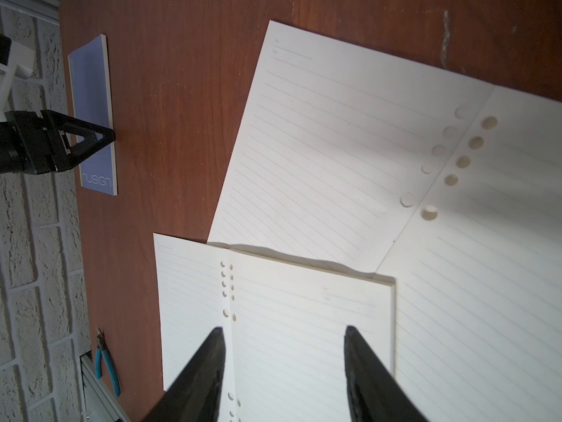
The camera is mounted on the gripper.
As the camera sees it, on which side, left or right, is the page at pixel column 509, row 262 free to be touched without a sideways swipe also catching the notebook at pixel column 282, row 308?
right
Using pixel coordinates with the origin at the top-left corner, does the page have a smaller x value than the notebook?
no
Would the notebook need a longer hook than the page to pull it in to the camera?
yes
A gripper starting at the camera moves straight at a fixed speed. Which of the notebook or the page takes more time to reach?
the notebook
